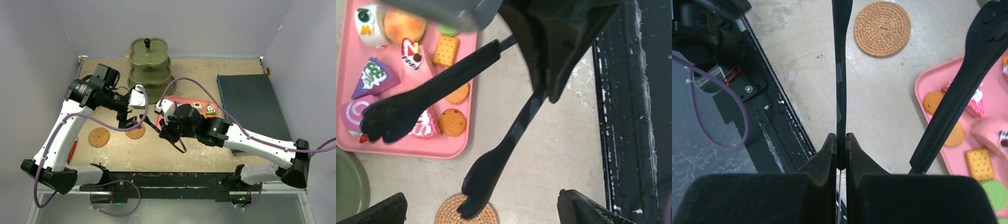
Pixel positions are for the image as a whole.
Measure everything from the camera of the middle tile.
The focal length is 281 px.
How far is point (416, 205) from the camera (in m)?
0.434
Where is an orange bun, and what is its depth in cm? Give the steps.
Pixel: (403, 26)
Edge pixels: (384, 23), (423, 33)
Apparent size = √((423 − 384)² + (33 − 23)²) = 40 px
Real size ≈ 6.0 cm
Distance from the camera = focal length × real size / apparent size = 281 × 6.0 / 40 = 42.1 cm
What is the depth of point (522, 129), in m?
0.188
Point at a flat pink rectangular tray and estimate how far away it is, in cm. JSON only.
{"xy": [416, 151], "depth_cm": 43.7}
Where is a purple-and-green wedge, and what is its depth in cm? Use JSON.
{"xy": [373, 76], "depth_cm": 41.2}
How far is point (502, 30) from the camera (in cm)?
44.0
